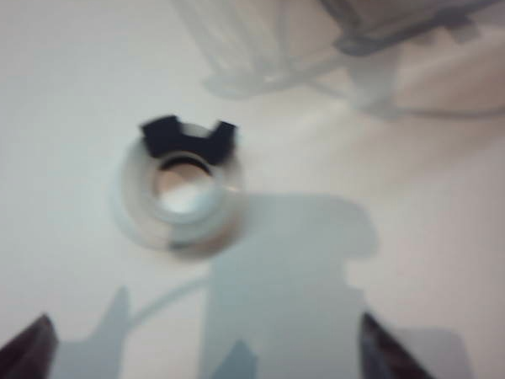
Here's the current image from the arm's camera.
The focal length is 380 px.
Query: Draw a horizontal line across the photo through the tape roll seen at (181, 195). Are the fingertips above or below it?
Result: Below
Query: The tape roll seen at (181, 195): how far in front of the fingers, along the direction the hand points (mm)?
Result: 76 mm
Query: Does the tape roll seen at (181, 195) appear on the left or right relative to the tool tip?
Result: Left
